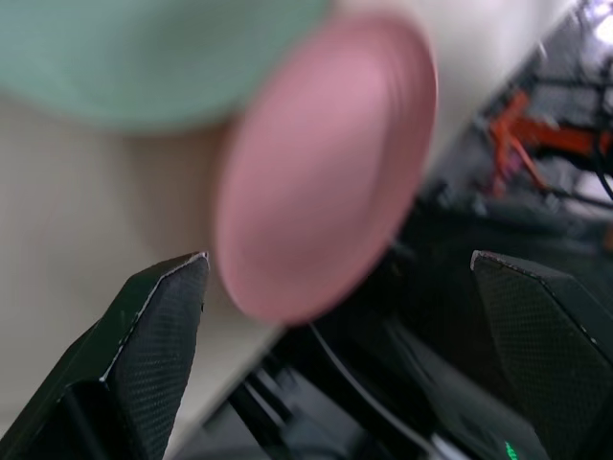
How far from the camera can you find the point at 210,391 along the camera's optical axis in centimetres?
23.7

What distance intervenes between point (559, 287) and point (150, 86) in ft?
0.50

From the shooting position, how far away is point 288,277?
0.814 ft

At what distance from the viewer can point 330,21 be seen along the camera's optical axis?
0.19m

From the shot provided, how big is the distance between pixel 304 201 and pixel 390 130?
3.33 inches

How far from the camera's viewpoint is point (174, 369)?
78mm

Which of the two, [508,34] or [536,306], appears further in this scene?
[508,34]

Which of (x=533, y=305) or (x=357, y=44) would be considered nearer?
(x=533, y=305)

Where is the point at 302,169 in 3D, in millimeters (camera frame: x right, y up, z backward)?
(-2, 37, -223)

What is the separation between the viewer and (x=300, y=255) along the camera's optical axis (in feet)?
0.82

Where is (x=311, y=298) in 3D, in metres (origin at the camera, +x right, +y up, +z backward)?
(0.004, -0.047, -0.268)

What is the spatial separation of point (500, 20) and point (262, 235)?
0.29 metres

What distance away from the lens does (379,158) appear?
26.9cm

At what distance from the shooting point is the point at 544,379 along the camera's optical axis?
0.07 meters

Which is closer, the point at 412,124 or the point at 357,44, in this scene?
the point at 357,44

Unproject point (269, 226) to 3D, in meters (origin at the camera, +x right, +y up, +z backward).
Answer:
(-0.021, 0.003, -0.222)

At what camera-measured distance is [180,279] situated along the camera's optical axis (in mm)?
84

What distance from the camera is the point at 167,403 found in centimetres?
7.4

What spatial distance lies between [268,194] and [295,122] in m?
0.04

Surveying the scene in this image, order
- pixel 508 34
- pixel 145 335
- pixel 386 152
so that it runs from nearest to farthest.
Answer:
pixel 145 335 < pixel 386 152 < pixel 508 34

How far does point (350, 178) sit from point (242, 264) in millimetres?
97

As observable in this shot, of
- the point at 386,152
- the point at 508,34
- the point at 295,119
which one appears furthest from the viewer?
the point at 508,34

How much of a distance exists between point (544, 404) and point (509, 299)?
0.02 m
